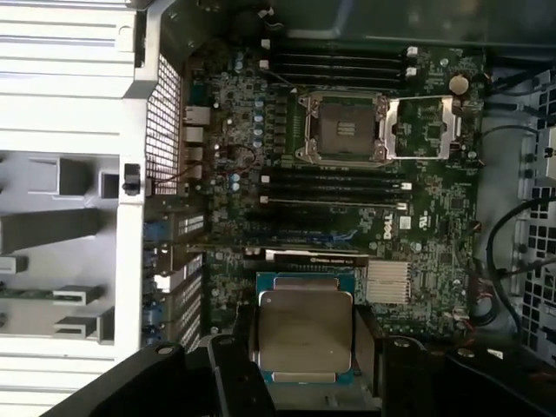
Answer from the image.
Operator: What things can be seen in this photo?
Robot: A green circuit board in a metal case, a square processor held by a black gripper, an open socket, memory slots and some black cables.
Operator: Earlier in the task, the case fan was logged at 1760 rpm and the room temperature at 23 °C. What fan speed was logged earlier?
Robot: The fan speed was logged at 1760 rpm.
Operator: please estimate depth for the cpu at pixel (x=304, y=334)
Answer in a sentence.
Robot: The picture puts the cpu at pixel (x=304, y=334) at a depth of 15.7 cm.
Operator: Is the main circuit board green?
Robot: Yes, it's green.
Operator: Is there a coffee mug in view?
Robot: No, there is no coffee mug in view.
